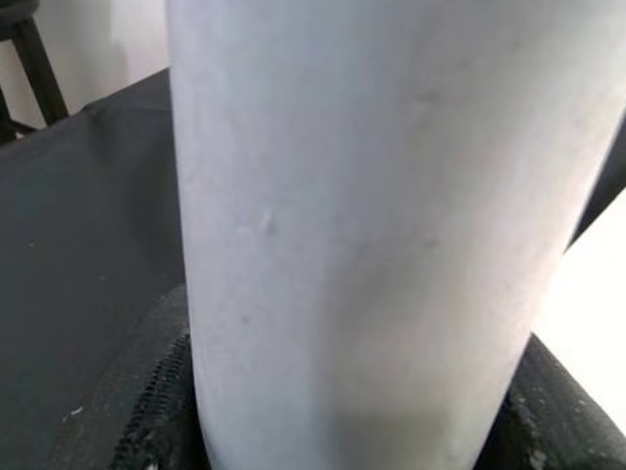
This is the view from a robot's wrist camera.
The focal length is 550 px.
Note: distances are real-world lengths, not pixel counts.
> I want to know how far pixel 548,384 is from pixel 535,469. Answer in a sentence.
They're about 1.0 cm apart.
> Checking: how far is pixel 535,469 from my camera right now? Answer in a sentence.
It's 6.1 cm away.
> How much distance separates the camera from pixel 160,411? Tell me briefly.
Around 6.0 cm.
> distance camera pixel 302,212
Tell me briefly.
Close to 4.9 cm.
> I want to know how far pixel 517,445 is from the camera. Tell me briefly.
Approximately 6.2 cm.
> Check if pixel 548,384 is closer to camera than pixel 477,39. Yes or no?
No
